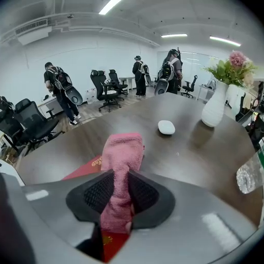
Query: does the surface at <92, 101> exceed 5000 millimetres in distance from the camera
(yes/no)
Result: no
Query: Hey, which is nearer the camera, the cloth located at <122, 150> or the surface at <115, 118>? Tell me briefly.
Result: the cloth located at <122, 150>
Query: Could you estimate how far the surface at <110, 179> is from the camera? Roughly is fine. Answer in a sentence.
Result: It's about 92 millimetres away.
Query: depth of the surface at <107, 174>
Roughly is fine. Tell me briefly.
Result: Roughly 88 millimetres from the viewpoint.
